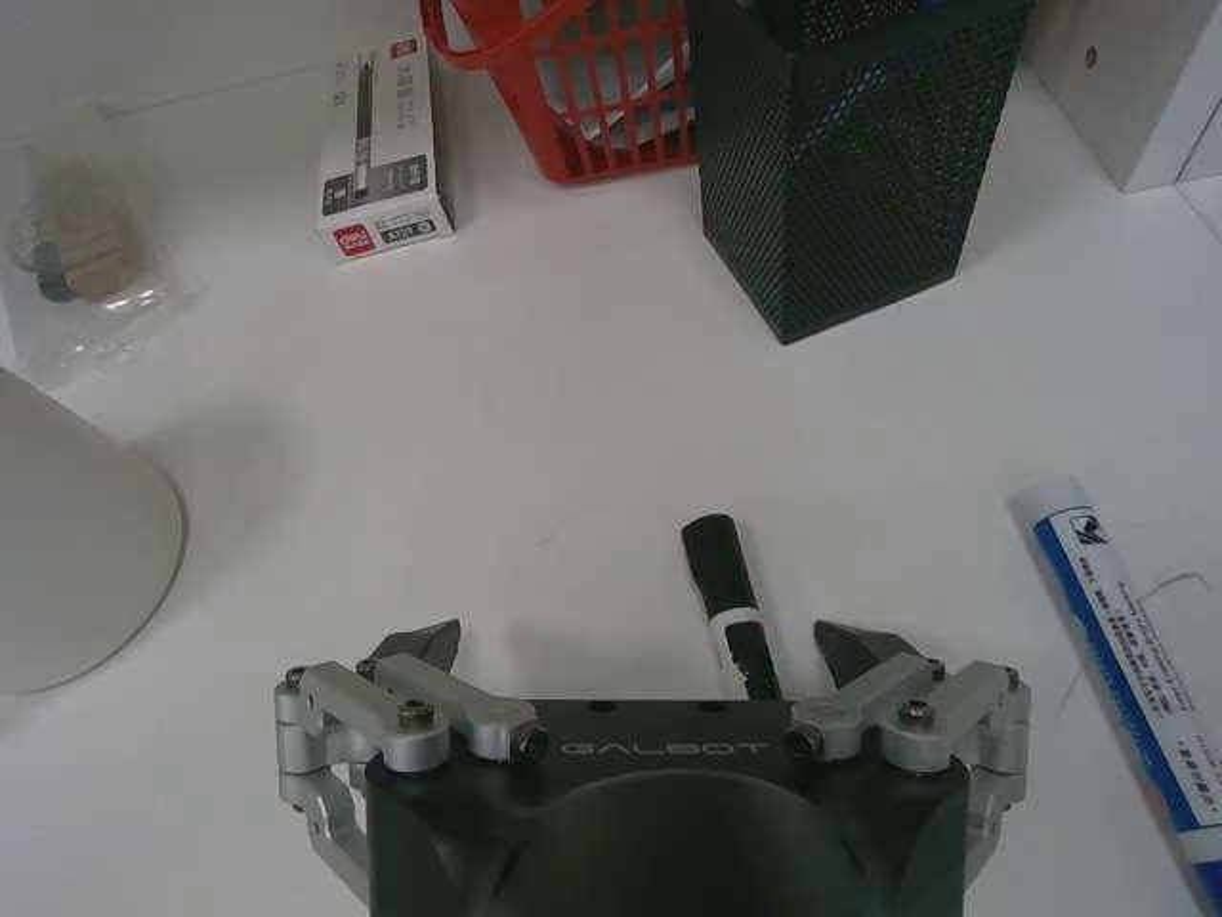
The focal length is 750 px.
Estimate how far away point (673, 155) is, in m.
0.33
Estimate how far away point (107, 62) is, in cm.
43.6
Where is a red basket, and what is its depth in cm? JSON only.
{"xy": [587, 71], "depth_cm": 28.8}
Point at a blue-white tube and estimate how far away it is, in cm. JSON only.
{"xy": [1054, 514], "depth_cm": 20.9}
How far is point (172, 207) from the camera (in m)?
0.40
